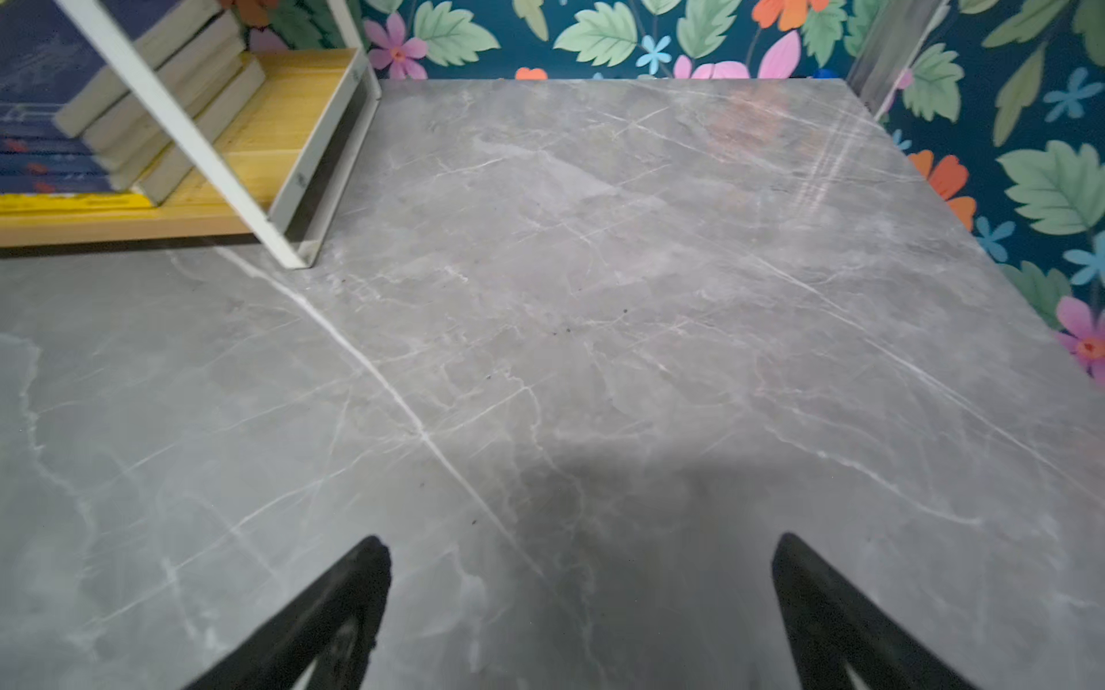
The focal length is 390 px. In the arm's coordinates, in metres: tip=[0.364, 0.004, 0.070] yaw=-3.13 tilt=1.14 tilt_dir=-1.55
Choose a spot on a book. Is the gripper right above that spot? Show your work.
Book: pixel (167, 171)
Where the gripper would land: (575, 590)
Gap right in the picture ~ -0.213 m
Gap up in the picture ~ 0.171 m
Picture right, in the arm's axes = (cos(yaw), sin(yaw)) = (cos(-3.13), sin(-3.13)) = (-1.000, -0.012)
Picture up, in the arm's axes = (-sin(yaw), cos(yaw)) = (0.012, -1.000)
Move = gap right * picture right + gap up * picture up = -0.213 * (-1.000, -0.012) + 0.171 * (0.012, -1.000) = (0.215, -0.168) m
New position = tip + move = (0.364, 0.004) + (0.215, -0.168) = (0.579, -0.164) m
Length of the move = sqrt(0.215**2 + (-0.168)**2) = 0.273 m
Lined up (within 0.02 m)? 0.273 >= 0.02, so no
